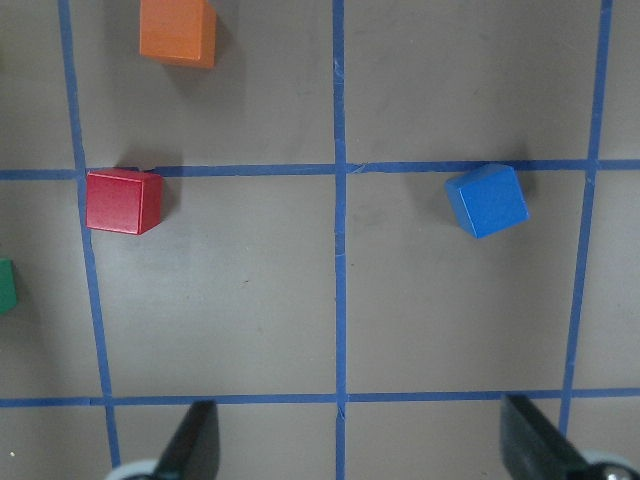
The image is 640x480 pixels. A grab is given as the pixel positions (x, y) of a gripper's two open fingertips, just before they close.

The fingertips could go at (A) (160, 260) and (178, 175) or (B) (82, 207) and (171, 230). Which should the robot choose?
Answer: B

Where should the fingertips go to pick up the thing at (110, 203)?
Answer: [[116, 240], [140, 156]]

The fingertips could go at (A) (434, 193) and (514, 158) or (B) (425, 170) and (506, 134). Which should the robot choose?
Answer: A

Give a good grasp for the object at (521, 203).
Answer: [[467, 158], [499, 236]]

